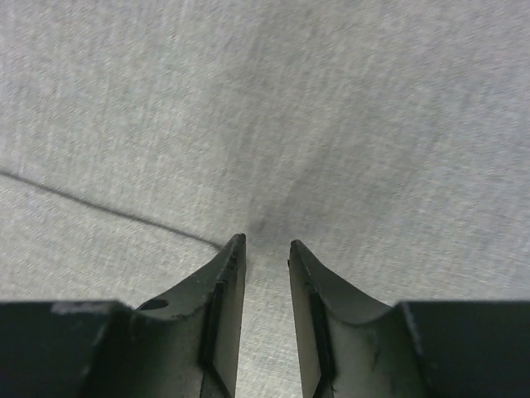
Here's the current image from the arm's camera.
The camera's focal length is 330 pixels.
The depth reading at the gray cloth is fourteen centimetres.
